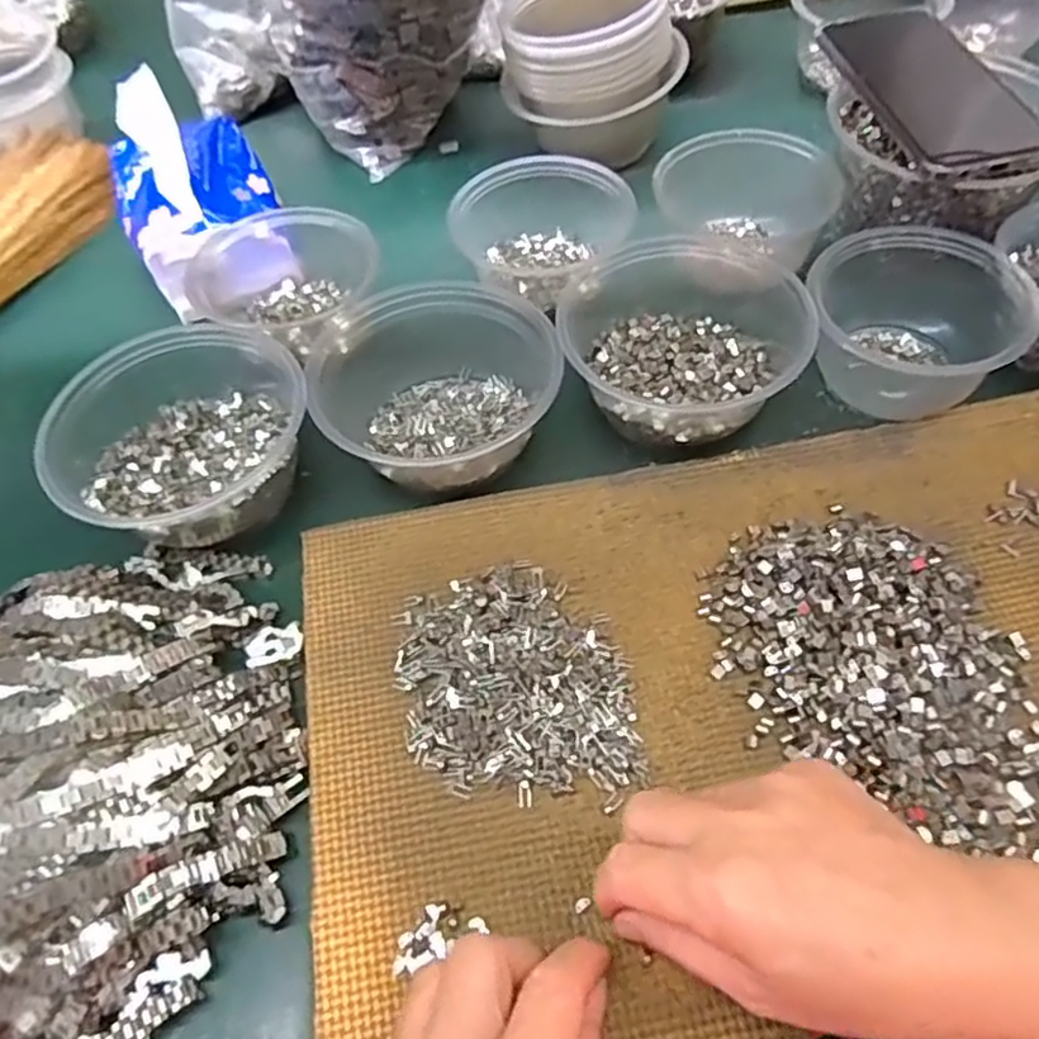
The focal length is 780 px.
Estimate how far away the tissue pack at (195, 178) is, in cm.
53.2
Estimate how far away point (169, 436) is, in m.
0.394
